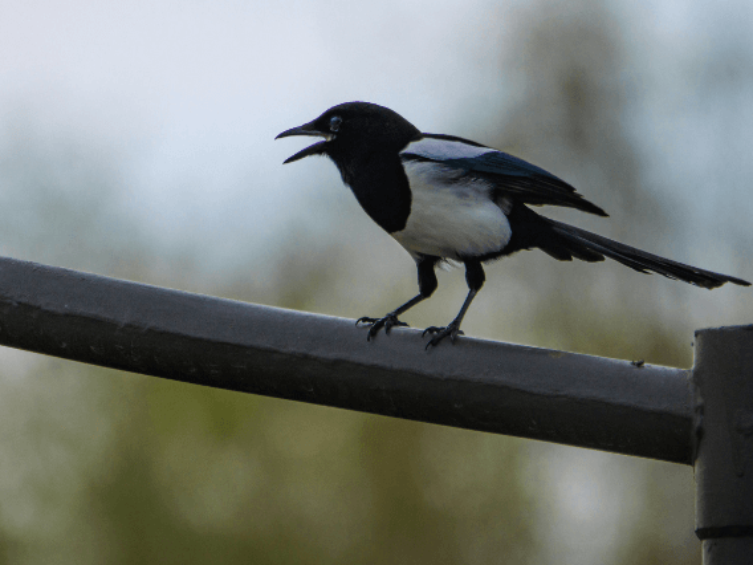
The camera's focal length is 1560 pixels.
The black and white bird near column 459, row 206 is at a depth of 47 inches.
